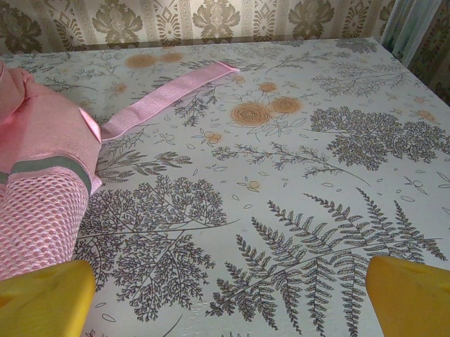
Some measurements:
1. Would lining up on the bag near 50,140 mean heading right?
No.
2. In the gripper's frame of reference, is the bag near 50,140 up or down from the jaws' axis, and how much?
Looks like 1.5 centimeters up.
